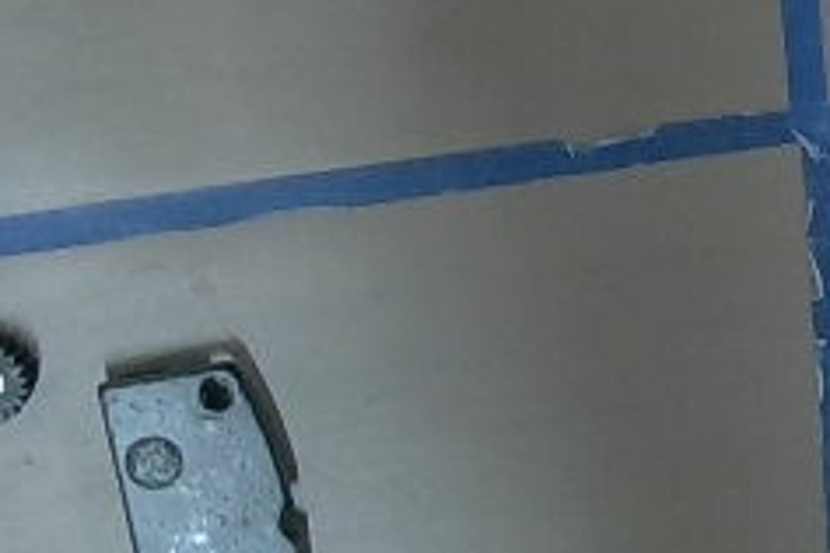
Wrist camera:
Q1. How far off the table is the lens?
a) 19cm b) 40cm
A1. b

